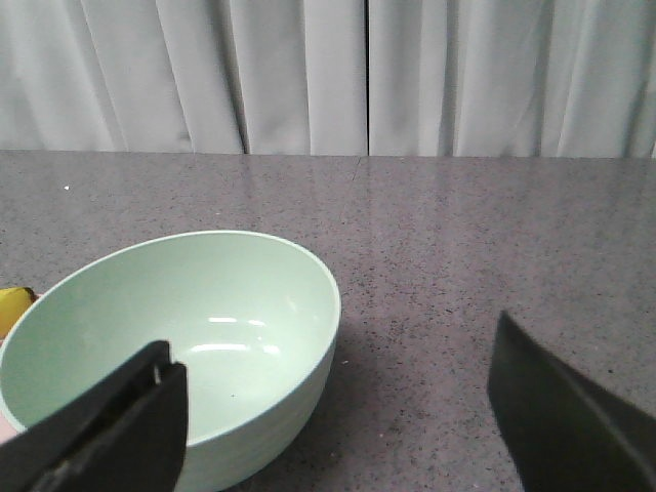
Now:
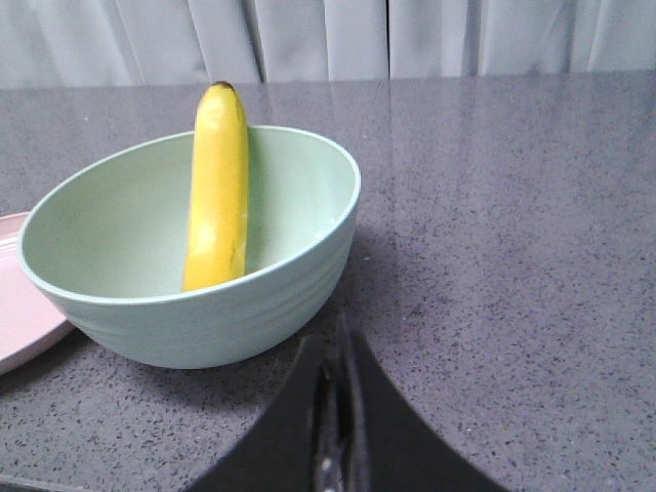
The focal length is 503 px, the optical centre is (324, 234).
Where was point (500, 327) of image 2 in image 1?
[475, 448]
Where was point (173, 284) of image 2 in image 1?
hidden
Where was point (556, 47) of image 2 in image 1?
[526, 134]
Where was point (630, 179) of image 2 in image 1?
[598, 280]
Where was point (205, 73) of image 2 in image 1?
[189, 142]
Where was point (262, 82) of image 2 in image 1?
[246, 154]
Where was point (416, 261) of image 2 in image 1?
[394, 367]
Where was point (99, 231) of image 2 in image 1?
[76, 340]
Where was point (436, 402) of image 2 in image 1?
out of view
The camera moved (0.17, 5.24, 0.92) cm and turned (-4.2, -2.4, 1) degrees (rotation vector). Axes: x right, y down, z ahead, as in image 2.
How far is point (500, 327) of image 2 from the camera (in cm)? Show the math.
Match in image 1: (475, 448)
Lens distortion: small
Corrected for the turn = (475, 448) rotated by (4.2, 2.4, -1) degrees = (497, 405)
Parallax in y = 405 - 327 = 78 px
Pixels from centre = 405 - 234 = 171 px
Depth = (focal length × move down - pixels from centre × move ahead) / parallax = (503 × 5.24 - 171 × 0.92) / 78 = (2635.72 - 157.32) / 78 = 2478.4 / 78 = 31.8 cm
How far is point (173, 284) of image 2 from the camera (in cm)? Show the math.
Match in image 1: hidden, so can't triangulate
Depth ≈ 37.0 cm
